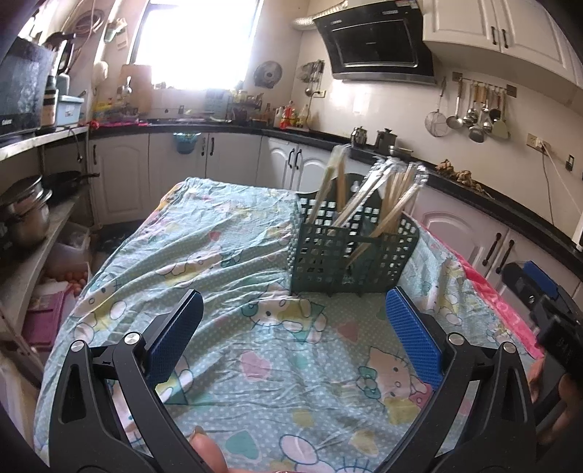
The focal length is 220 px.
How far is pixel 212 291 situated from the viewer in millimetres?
277

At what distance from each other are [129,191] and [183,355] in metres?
1.417

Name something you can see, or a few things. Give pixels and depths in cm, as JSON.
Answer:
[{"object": "dark green lattice utensil holder", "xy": [350, 251], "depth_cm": 29.0}, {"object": "cartoon-cat cloth", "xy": [233, 262], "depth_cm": 34.2}]

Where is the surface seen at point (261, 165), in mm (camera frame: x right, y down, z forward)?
(-227, -502, 1638)

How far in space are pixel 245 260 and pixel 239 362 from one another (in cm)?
18.2

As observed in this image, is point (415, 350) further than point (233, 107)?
No

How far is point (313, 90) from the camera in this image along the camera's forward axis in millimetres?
1809

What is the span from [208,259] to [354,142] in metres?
1.268

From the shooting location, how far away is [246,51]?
5.320 feet

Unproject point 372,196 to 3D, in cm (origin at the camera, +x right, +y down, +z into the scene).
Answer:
(12.7, -5.5, 33.0)

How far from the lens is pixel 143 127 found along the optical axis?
1.046 meters

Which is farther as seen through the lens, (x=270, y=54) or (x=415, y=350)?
(x=270, y=54)

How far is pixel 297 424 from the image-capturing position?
13.9 centimetres

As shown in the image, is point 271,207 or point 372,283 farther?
point 271,207

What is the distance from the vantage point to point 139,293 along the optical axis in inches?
9.25

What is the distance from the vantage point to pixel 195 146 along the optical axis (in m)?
1.315

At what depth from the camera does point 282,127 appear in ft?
5.934

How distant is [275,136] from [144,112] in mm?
1141
